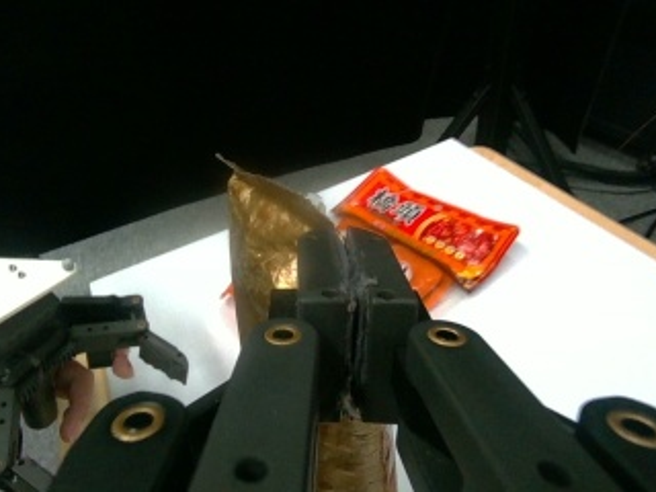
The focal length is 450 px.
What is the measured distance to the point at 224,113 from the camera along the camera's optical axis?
1.152 metres

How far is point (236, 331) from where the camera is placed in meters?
0.413

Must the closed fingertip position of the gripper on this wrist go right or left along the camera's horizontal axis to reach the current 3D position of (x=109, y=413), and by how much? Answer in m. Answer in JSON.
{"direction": "left", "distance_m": 0.029}

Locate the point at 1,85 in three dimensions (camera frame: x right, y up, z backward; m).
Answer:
(-0.693, 0.341, -0.884)

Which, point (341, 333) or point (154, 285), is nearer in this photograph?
point (341, 333)

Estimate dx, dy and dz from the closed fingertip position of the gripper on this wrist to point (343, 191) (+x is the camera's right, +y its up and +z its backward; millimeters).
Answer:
(18, 76, -443)

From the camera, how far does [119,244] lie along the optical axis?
49.56 inches

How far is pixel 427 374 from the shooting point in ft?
0.223

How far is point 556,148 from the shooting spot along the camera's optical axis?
153.5 cm

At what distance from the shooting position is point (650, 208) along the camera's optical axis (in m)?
1.400

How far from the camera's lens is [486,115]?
4.963 ft

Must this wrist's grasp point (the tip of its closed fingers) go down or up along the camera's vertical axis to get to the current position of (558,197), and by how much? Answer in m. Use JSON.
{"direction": "up", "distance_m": 0.063}

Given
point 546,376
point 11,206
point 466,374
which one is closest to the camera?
point 466,374

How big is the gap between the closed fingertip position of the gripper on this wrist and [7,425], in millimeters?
215

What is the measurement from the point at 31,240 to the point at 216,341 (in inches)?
39.51

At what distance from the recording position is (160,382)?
0.379 metres

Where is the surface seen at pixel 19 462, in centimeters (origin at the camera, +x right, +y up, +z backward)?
(-16.1, -11.3, -21.8)

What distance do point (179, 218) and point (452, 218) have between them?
1.029 meters

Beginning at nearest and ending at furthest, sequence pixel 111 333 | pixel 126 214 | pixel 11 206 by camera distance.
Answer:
pixel 111 333 < pixel 11 206 < pixel 126 214

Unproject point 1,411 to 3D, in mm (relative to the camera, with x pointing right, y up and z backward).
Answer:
(-173, -88, -221)

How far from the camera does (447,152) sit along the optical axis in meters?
0.597

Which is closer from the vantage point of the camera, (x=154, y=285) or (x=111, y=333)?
(x=111, y=333)

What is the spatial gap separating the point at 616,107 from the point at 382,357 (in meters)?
1.554

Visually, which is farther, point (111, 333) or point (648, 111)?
point (648, 111)

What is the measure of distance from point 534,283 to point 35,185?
3.668 ft

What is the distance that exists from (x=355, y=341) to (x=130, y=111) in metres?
1.123

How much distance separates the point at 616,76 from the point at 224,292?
1338mm
